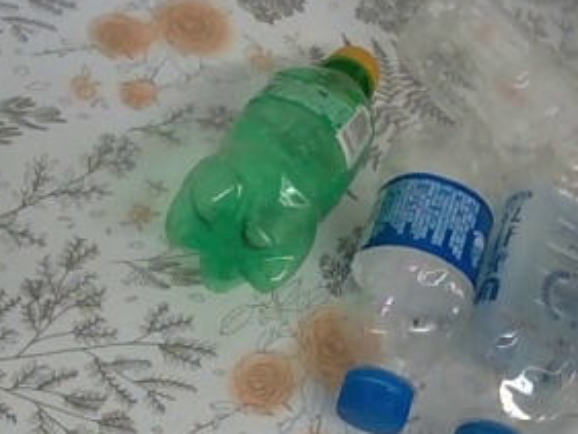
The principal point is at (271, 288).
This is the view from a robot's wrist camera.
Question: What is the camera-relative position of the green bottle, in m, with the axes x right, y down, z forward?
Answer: (0.002, -0.046, 0.330)

